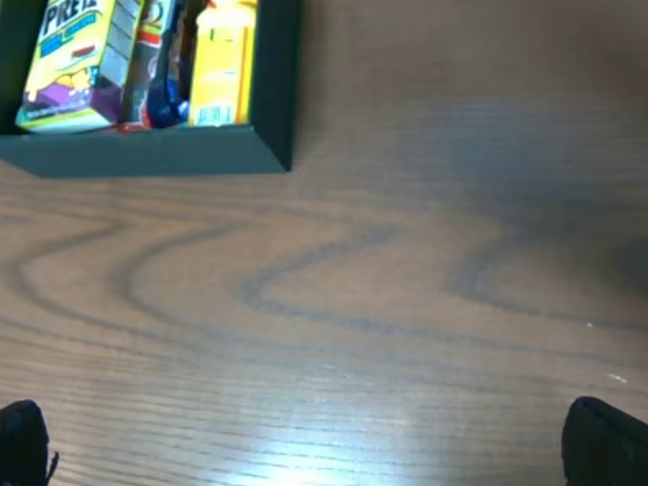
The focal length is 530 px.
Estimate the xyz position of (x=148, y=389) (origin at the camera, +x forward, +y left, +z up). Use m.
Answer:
(0.358, 0.121, -0.101)

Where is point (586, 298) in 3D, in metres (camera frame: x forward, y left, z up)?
(0.320, -0.154, -0.032)

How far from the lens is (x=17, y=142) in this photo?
332 mm

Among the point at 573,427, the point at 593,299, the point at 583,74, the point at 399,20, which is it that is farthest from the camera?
the point at 399,20

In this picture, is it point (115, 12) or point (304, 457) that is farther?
point (115, 12)

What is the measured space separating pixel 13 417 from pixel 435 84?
13.25 inches

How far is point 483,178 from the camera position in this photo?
1.137 ft

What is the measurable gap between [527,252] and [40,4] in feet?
1.289

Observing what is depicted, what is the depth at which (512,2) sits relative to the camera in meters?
0.368

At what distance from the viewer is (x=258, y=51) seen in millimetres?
319

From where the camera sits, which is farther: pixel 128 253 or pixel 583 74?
pixel 128 253

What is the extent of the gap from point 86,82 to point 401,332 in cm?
25.9

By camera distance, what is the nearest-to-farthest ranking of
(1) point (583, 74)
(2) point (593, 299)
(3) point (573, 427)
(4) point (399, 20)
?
(3) point (573, 427) < (2) point (593, 299) < (1) point (583, 74) < (4) point (399, 20)

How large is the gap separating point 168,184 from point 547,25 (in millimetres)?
283

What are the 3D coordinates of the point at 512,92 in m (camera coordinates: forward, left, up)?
(0.355, -0.123, 0.098)

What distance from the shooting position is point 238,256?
0.366 metres

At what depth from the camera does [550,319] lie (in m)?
0.321

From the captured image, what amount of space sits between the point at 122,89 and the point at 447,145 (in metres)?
0.225

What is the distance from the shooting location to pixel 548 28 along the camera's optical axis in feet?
1.178

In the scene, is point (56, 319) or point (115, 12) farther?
point (56, 319)

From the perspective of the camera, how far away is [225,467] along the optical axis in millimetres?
338

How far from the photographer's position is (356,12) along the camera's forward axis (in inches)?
15.31

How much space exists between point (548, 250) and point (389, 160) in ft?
0.376
